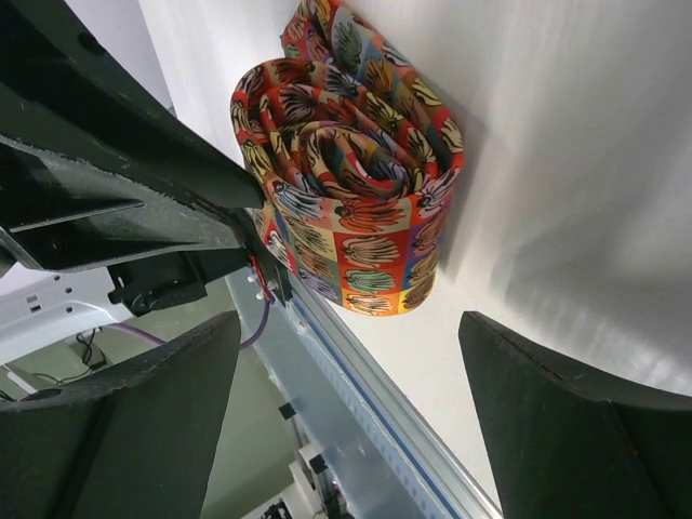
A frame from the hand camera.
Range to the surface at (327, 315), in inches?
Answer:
15 inches
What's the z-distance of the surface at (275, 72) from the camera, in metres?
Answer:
0.17 metres
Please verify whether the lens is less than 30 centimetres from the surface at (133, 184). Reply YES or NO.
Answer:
YES
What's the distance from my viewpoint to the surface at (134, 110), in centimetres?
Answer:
15 centimetres
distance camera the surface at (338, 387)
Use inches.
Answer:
17 inches
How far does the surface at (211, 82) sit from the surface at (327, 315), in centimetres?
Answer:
26 centimetres
